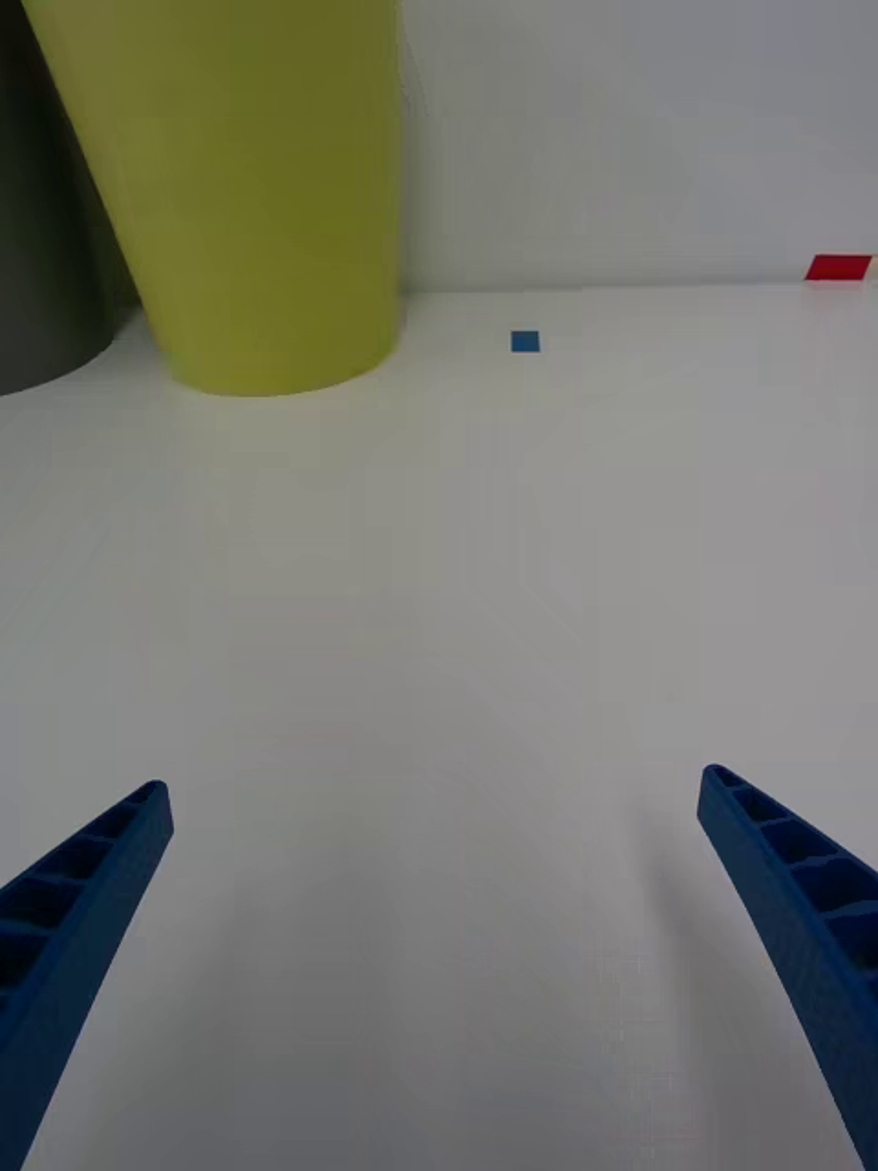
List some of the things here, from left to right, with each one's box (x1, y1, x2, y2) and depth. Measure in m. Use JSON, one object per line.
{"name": "yellow-green cup", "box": [26, 0, 399, 395], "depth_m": 0.348}
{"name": "blue square", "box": [510, 329, 541, 353], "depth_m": 0.491}
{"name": "red square", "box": [807, 254, 873, 282], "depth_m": 0.554}

